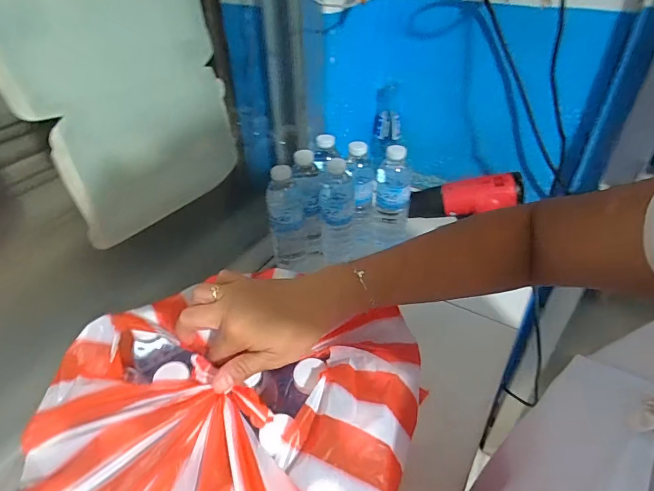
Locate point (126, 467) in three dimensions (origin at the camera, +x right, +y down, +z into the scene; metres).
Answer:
(-0.148, 0.163, 0.306)

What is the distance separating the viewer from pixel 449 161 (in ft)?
2.864

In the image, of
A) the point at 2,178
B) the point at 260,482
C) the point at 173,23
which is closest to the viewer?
the point at 260,482

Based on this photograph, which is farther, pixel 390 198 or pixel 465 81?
pixel 465 81

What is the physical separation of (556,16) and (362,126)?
1.206ft

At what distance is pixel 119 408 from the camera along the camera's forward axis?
0.346 meters

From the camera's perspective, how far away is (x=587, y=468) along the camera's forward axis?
230 millimetres

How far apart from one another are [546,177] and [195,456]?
75.6 cm

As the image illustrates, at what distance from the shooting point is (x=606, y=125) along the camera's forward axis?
66.7cm

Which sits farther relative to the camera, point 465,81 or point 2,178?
point 465,81

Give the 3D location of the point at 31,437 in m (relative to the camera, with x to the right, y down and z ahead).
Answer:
(-0.237, 0.154, 0.334)

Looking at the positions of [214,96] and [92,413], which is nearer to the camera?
[92,413]

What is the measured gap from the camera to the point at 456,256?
379 millimetres

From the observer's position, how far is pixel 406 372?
35.7cm

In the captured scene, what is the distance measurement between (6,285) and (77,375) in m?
0.370

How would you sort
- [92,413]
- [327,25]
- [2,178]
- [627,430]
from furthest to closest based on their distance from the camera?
1. [327,25]
2. [2,178]
3. [92,413]
4. [627,430]

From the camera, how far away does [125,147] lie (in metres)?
0.468

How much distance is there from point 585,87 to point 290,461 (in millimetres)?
700

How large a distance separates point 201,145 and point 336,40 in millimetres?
305

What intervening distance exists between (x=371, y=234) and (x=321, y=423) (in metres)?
0.481

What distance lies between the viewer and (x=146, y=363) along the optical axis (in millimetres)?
473

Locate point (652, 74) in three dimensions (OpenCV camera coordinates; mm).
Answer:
(466, -245, 595)

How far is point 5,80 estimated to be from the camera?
0.345 metres
